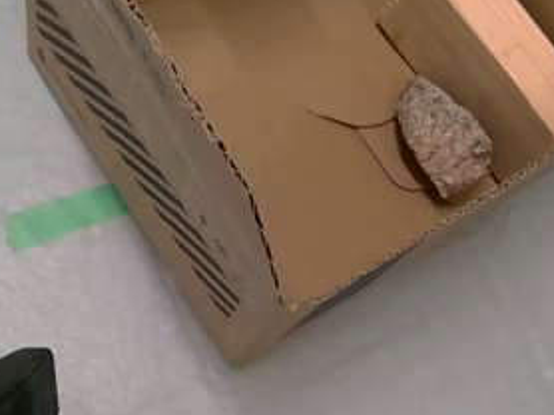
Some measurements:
Rejecting the object shown lower in the frame, which of the wooden block at [457, 22] or the rock would be chosen?
Answer:
The wooden block
In a selfie-style mirrored version of this photo, is the rock on the right side?
Answer:
No
